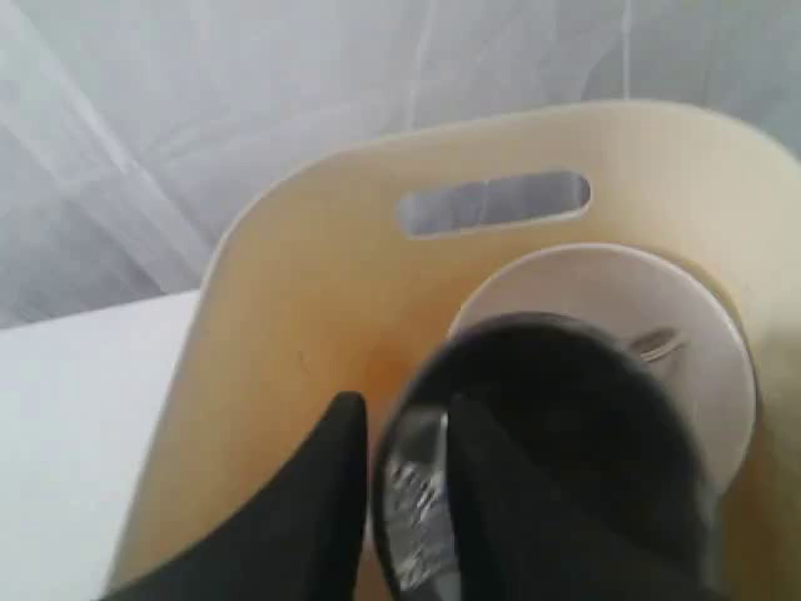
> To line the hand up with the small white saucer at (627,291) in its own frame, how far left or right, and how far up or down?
Right 3.5 in, down 0.8 in.
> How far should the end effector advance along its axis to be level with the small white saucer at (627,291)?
4.9 in.
